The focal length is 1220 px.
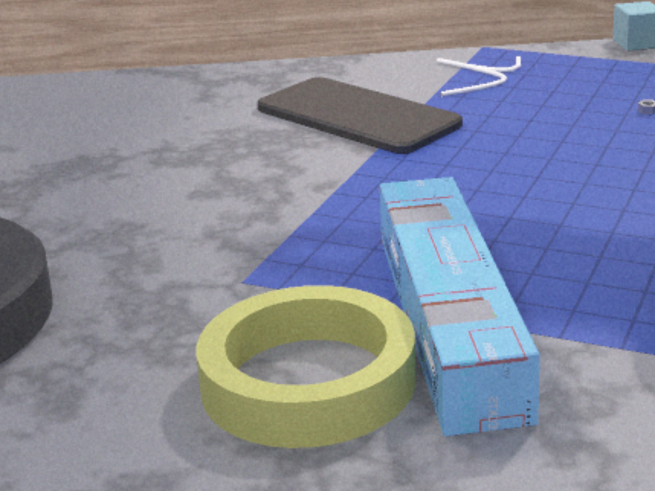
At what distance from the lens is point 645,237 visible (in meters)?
0.701

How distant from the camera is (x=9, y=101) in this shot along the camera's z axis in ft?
3.148

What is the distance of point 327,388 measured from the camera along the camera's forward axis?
542 millimetres

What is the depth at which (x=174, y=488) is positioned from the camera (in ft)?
1.725

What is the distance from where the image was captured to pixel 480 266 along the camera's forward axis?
0.601 m

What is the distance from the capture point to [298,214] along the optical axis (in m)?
0.754
